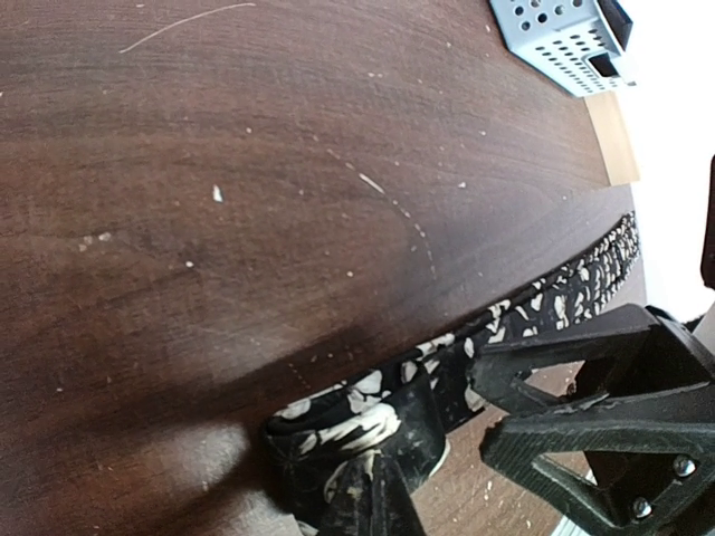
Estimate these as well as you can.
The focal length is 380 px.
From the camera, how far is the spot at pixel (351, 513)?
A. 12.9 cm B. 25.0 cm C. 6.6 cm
C.
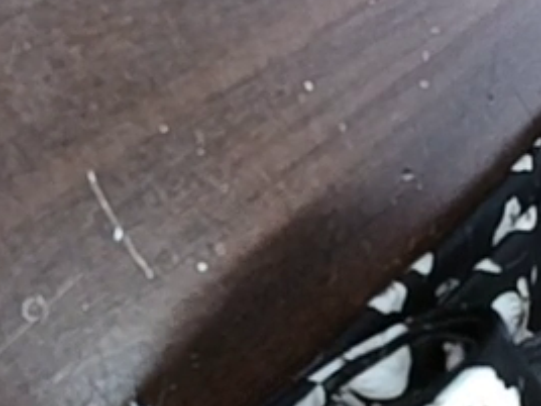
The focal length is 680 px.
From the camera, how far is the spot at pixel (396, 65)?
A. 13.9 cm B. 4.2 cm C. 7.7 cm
A.
